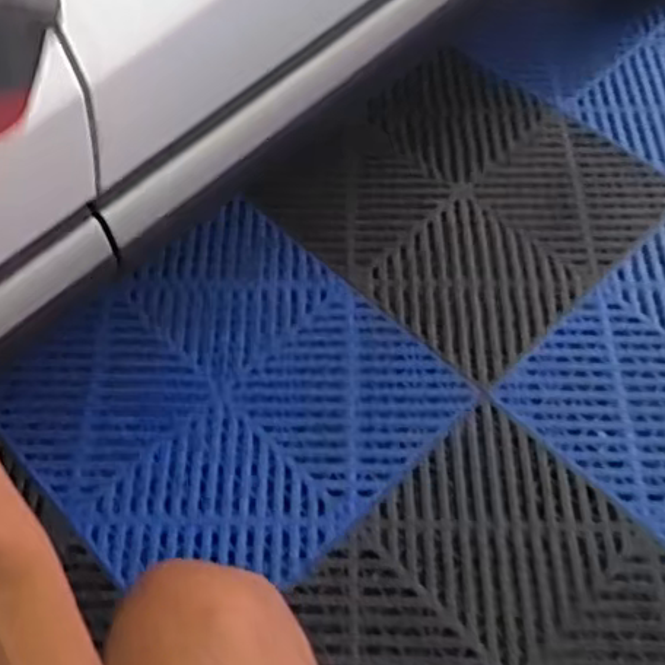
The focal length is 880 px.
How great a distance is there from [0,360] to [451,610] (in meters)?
0.524

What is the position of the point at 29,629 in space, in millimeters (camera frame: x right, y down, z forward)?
(-129, 125, 378)

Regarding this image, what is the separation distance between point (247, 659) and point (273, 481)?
40.6cm

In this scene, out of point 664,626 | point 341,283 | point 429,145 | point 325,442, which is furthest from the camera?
point 429,145

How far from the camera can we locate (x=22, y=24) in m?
0.240

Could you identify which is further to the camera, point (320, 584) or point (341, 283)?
point (341, 283)

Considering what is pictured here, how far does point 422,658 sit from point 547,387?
30.9cm

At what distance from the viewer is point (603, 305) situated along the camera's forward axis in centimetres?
101.0

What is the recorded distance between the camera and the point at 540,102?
1168 mm

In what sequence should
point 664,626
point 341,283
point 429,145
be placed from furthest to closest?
point 429,145 → point 341,283 → point 664,626

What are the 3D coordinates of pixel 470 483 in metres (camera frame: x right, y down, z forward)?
(0.135, 0.148, 0.891)

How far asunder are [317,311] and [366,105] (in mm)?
310

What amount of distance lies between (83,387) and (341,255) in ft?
1.083

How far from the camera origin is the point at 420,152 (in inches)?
44.00

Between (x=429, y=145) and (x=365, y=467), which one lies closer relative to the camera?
(x=365, y=467)

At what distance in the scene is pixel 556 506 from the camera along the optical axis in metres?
0.882

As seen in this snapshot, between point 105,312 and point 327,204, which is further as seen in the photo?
point 327,204

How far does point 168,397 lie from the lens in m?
0.940

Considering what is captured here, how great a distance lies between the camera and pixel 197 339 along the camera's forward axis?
976mm

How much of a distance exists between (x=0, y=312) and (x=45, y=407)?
38.8cm

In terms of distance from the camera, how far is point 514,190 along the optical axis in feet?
3.565

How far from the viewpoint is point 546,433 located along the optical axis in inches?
36.55

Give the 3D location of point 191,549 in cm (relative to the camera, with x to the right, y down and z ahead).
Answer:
(-13.7, 20.8, 86.0)
